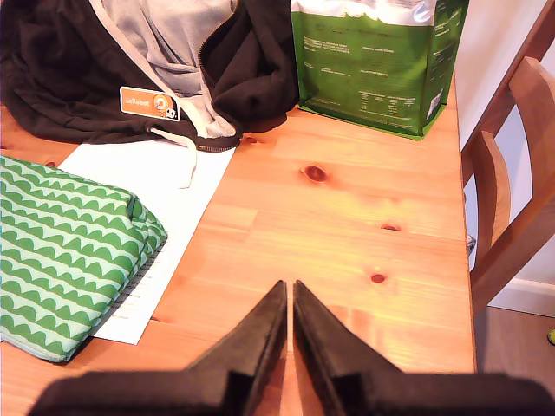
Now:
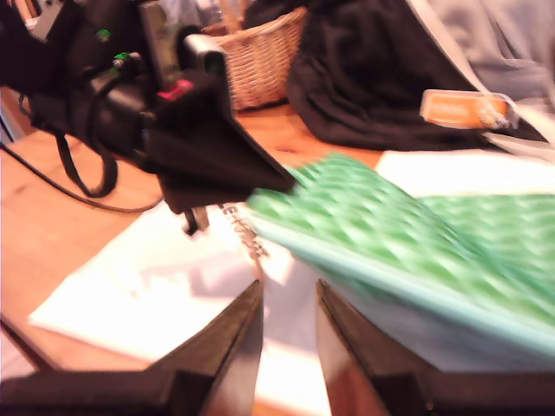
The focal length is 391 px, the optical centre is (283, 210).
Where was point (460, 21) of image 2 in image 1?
[131, 26]
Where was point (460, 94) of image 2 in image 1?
[144, 91]
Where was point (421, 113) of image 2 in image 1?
[120, 107]
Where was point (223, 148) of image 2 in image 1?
out of view
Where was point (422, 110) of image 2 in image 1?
[121, 104]
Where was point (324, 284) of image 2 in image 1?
on the gripper
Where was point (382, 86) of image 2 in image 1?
[88, 78]
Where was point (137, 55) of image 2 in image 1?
out of view
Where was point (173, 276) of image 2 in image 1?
out of view
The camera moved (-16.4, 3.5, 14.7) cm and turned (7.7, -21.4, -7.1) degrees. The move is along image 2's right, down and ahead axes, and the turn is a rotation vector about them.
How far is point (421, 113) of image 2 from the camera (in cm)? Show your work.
In image 1: (120, 107)
Lens distortion: small
With the camera's turn undone = (120, 107) rotated by (-7.7, 21.4, 7.1) degrees = (286, 158)
Disparity in x = 286 − 421 = -135 px
Pixels from centre = 286 − 283 = 3 px
Depth = (focal length × move right − pixels from centre × move ahead) / disparity = (391 × (-16.4) − 3 × 14.7) / (-135) = (-6412.4 − 44.1) / (-135) = -6456.5 / (-135) = 47.8 cm
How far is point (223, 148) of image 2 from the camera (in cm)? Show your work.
In image 1: out of view, so can't triangulate
Depth by eye ≈ 23.4 cm
